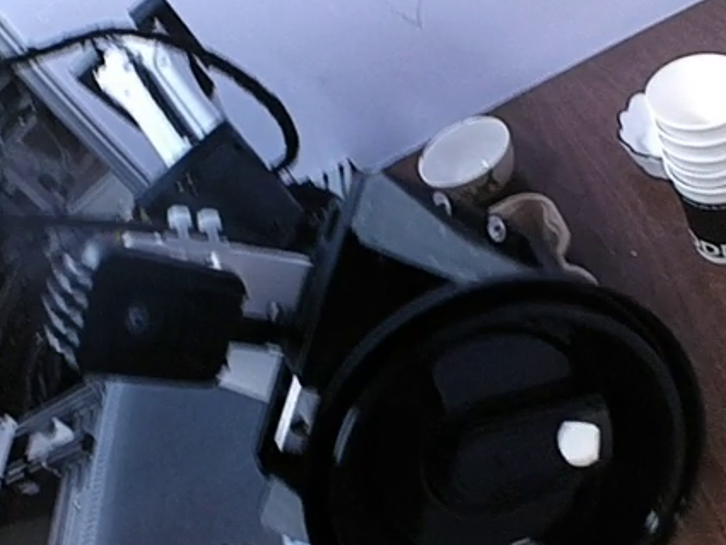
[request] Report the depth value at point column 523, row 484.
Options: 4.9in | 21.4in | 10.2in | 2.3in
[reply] 4.9in
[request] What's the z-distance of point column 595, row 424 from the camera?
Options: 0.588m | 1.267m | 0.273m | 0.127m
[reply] 0.127m
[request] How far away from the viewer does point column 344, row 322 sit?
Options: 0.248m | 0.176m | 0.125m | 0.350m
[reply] 0.176m
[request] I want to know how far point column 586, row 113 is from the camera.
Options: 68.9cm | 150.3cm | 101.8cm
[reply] 68.9cm
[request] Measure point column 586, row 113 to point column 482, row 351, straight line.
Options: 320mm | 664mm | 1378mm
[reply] 664mm
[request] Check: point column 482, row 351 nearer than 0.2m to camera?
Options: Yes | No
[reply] Yes
